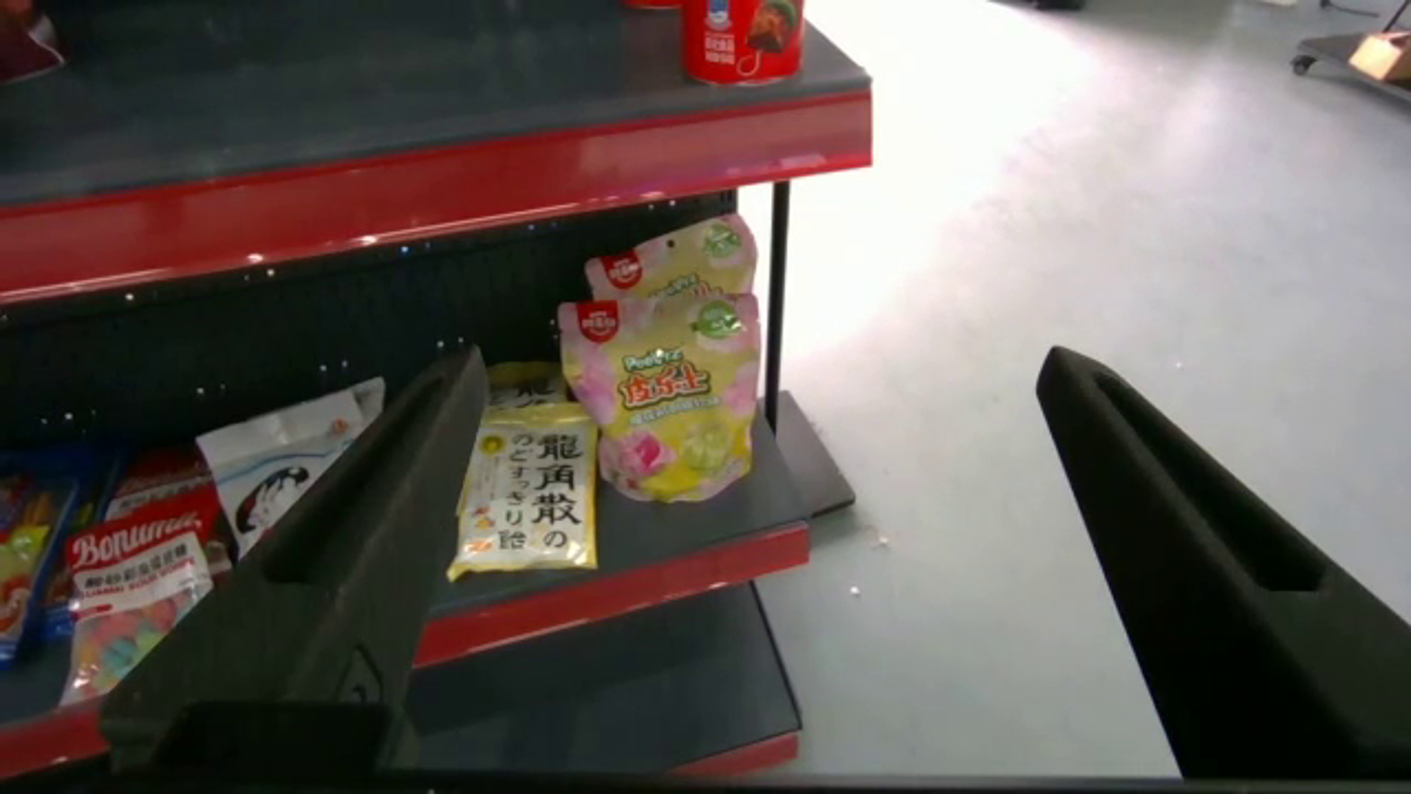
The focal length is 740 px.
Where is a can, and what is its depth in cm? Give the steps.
Pixel: (746, 54)
Opposite edges: (684, 41), (801, 41)
Apparent size = 801 - 684 = 117 px
Actual size ≈ 6.0 cm
Distance from the camera = focal length × actual size / apparent size = 740 × 6.0 / 117 = 37.9 cm
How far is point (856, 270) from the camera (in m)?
1.892
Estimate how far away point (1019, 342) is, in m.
1.720
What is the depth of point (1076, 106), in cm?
245.1
